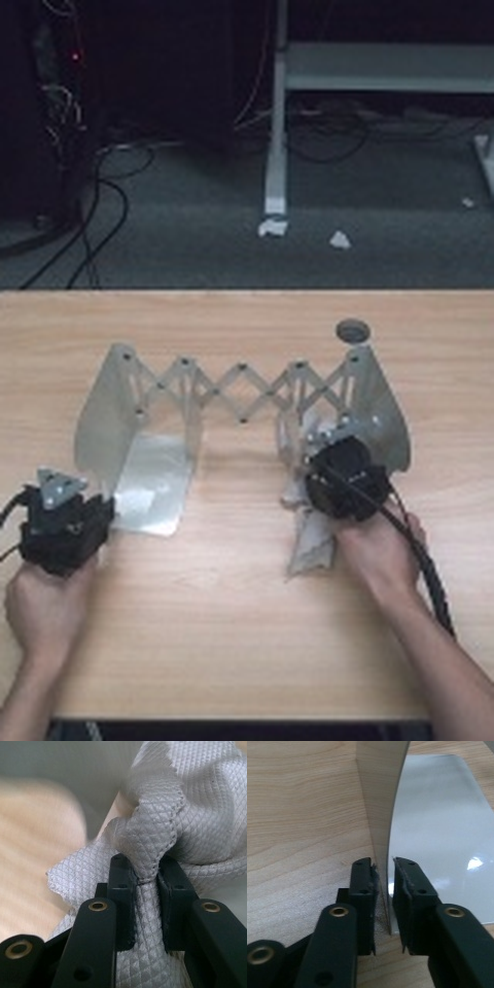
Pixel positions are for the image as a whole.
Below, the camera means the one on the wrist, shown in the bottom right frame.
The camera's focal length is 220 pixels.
> How far back from the lens is the spot at x=469, y=810?
15.4 cm
> What is the distance between the spot at x=290, y=779 and the spot at x=302, y=757, measured point to point?
2.7 cm
> is the spot at x=302, y=757 nearer to camera compared to the spot at x=282, y=850
Yes or no?
no
> What is the true 3D distance from the spot at x=282, y=850 to the spot at x=493, y=806?
14.4 cm
> Which of the spot at x=493, y=806 and the spot at x=348, y=871 is the camera farther from?
the spot at x=493, y=806
